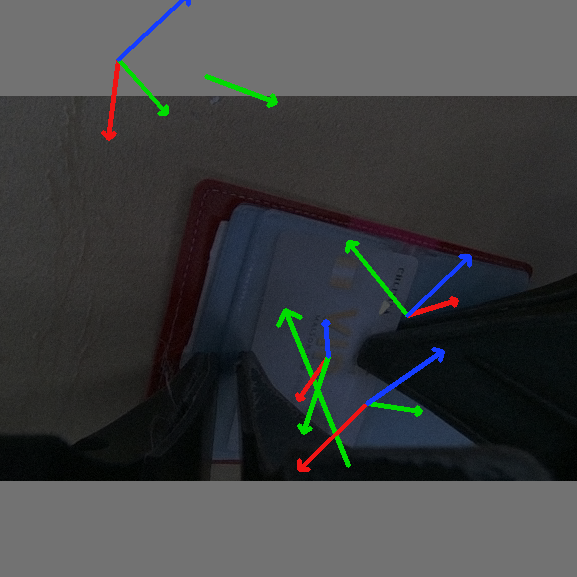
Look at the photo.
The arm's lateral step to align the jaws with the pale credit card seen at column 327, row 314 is 3.7 centimeters to the right.
